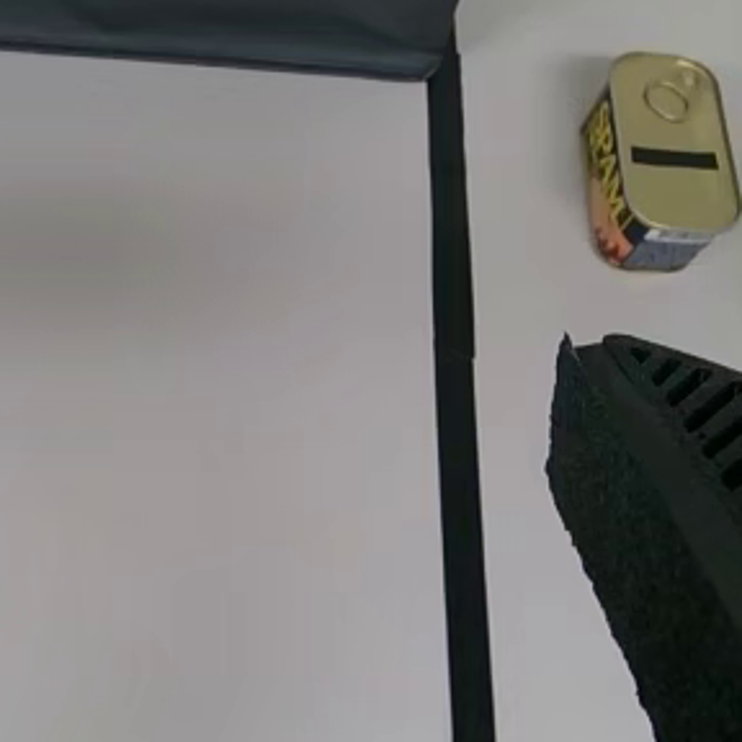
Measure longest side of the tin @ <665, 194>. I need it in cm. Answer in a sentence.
Along its longest axis, the tin @ <665, 194> measures 10.7 cm.

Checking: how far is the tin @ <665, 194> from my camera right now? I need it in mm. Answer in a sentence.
From the lens, the tin @ <665, 194> is about 466 mm away.

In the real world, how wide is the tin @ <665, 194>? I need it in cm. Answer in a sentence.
To fit around the tin @ <665, 194>, the fingers should spread 6.5 cm.

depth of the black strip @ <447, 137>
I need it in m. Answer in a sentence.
Along the camera's viewing axis, the black strip @ <447, 137> is 0.527 m out.

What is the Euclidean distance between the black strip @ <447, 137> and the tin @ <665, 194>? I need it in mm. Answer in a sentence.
The actual distance between the black strip @ <447, 137> and the tin @ <665, 194> is close to 116 mm.

